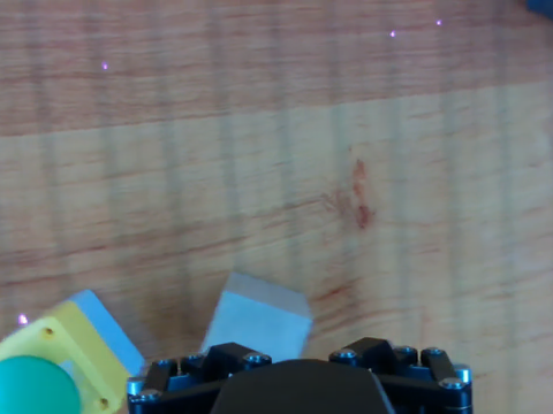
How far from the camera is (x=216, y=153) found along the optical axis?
36.6 centimetres

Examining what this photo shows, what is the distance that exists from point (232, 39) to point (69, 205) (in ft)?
0.521

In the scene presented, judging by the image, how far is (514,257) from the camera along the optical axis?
37.9 cm

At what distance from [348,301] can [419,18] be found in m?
0.207

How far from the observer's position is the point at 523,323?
1.259 feet

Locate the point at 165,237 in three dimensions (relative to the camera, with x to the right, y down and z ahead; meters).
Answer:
(-0.078, 0.022, 0.370)

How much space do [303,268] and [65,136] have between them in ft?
0.614

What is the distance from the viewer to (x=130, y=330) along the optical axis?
1.231 feet

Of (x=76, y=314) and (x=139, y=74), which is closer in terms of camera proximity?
(x=76, y=314)

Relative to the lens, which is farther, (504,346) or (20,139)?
(504,346)

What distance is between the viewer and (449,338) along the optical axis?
38.3cm

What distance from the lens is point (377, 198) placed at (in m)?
0.372

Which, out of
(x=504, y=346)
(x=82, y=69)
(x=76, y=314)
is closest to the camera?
(x=76, y=314)

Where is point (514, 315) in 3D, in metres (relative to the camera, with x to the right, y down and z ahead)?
(0.179, 0.082, 0.383)

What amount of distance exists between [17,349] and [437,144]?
0.981 feet

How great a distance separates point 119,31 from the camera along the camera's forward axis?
35.7 cm

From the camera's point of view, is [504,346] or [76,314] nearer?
[76,314]

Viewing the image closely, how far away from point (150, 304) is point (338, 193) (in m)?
0.155

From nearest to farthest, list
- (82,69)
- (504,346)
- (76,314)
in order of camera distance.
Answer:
1. (76,314)
2. (82,69)
3. (504,346)

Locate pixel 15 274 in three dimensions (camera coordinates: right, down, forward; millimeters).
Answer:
(-179, 46, 369)

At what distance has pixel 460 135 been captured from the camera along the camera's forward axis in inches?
14.56

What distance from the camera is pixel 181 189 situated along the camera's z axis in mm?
368

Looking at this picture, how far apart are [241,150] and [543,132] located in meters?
0.219
